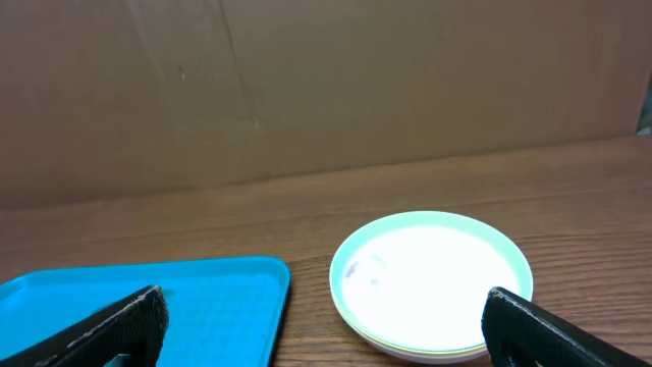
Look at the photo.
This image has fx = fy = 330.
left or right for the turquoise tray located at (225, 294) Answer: left
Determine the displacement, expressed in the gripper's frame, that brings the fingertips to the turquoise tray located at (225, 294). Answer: left: 11.2 cm, down: 19.9 cm, forward: 21.5 cm
